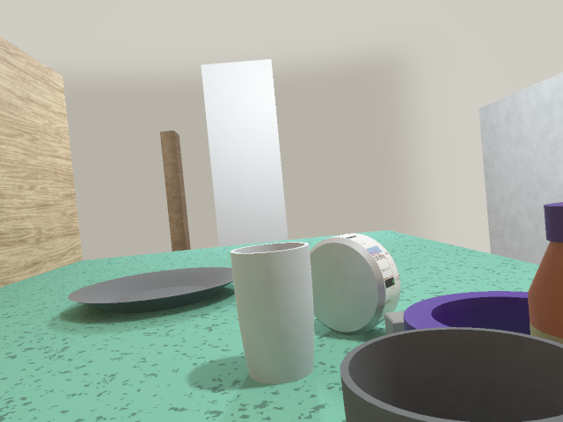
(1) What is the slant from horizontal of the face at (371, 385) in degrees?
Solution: 88 deg
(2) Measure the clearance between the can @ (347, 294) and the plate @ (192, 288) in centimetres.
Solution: 15.8 centimeters
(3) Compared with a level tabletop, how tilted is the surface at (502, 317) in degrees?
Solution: 90 deg
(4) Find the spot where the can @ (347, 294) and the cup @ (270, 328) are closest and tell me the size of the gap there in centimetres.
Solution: 5.3 centimeters
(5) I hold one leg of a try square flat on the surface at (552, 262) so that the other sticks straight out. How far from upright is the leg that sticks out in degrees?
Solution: 66 deg
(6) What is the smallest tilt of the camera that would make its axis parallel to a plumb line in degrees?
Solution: 88 deg
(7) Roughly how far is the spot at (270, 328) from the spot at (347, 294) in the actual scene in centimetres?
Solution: 10.4 centimeters
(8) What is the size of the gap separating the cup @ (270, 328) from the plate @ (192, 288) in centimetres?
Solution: 19.3 centimeters
